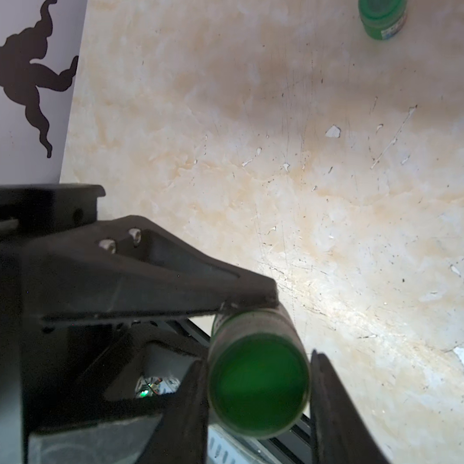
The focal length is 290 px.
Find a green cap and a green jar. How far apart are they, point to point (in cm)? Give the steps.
Green cap: pixel (260, 382), depth ≈ 8.9 cm
Green jar: pixel (381, 4), depth ≈ 22.0 cm
Gap in the image plane ≈ 21.4 cm
Depth gap = 22.0 − 8.9 = 13.1 cm
Total distance = √(gap in the image plane² + depth gap²) = √(21.4² + 13.1²) = 25.1 cm
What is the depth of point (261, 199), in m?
0.32
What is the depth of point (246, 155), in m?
0.33
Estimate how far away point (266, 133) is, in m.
0.31
